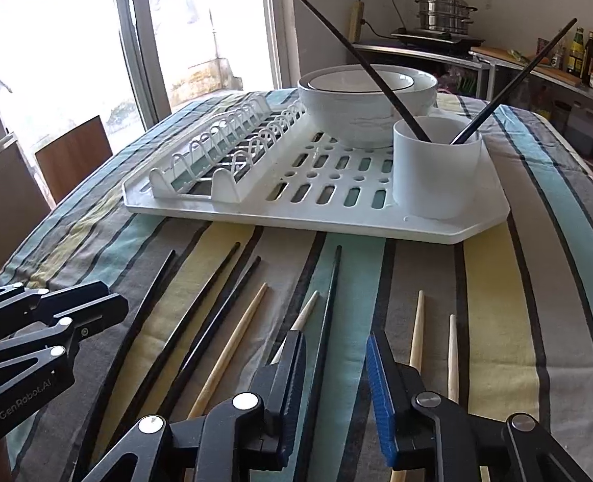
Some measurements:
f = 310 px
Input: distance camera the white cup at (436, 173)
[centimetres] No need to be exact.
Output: 19 centimetres or so.
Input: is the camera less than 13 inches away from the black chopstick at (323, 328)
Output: Yes
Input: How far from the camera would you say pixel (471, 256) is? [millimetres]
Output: Roughly 200 millimetres from the viewpoint.
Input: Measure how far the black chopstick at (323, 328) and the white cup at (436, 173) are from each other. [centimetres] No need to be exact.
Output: 13 centimetres or so.
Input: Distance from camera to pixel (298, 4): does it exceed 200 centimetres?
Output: No
